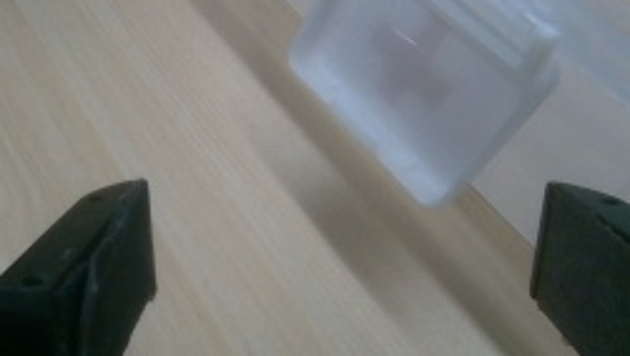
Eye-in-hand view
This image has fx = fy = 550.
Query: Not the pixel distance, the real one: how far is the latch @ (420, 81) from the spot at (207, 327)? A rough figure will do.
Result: Approx. 11 centimeters.
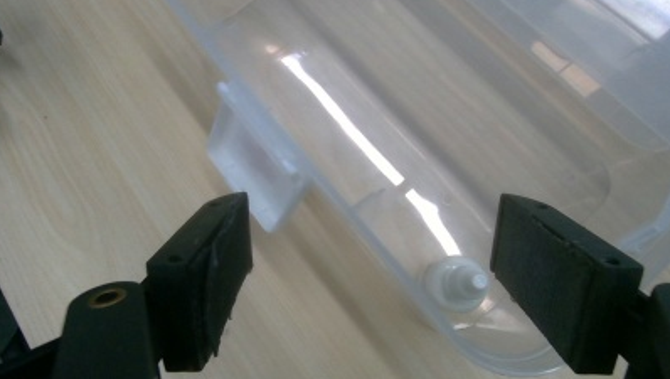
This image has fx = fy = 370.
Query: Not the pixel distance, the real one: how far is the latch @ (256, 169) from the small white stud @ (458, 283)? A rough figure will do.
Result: Approx. 15 centimeters.
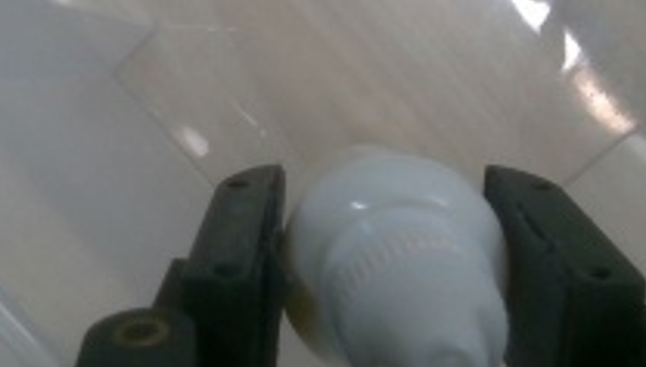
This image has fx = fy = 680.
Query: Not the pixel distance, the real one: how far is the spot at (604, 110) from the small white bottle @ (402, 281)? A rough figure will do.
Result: Approx. 11 centimeters.
